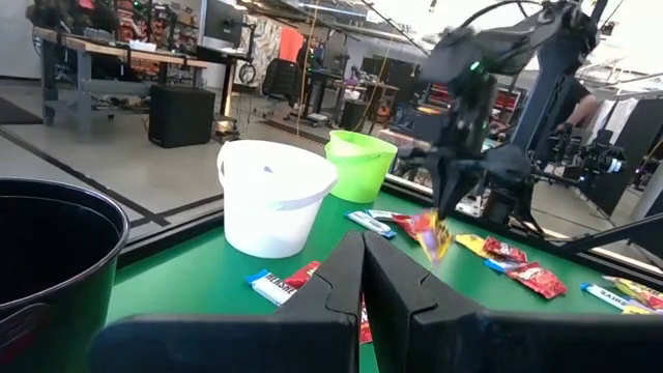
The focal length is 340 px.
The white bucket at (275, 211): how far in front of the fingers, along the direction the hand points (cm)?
Close to 25.9 cm.
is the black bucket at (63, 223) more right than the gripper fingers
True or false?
false
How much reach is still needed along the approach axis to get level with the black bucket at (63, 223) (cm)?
12.4 cm along the approach axis.
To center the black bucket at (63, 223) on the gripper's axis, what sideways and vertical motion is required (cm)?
Move the gripper 20.9 cm left and 5.1 cm down.
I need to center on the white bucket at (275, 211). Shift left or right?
Left, I think.
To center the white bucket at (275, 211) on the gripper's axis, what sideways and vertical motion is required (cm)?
The sideways and vertical offset from the gripper's axis to the white bucket at (275, 211) is 7.9 cm left and 10.1 cm down.
